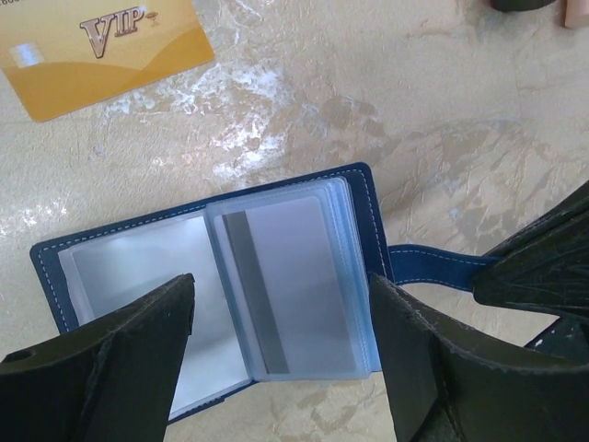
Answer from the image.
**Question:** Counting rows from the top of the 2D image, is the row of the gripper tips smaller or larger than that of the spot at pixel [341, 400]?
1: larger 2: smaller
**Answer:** 2

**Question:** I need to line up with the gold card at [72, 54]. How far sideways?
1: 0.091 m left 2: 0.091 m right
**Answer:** 1

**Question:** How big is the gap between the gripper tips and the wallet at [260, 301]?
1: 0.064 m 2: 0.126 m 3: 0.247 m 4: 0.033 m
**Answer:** 4

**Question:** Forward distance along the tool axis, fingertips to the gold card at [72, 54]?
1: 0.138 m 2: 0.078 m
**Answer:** 2

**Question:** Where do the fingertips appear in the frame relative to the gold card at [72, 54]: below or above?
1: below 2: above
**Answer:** 1

